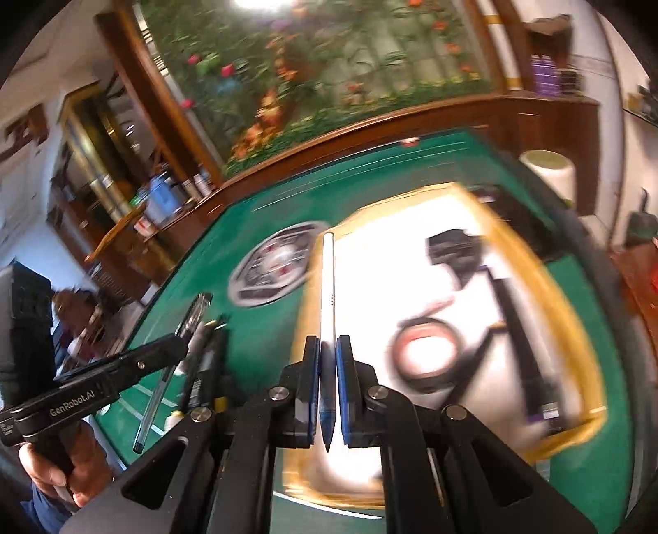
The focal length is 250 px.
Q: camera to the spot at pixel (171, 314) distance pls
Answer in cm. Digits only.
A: 45.0
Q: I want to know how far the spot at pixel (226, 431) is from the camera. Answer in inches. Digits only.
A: 2.5
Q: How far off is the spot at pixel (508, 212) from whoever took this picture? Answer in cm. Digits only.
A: 24.8
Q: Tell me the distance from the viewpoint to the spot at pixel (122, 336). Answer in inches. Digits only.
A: 94.1
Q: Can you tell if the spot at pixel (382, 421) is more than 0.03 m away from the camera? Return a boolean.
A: True
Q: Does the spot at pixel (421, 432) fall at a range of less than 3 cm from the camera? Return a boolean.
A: False
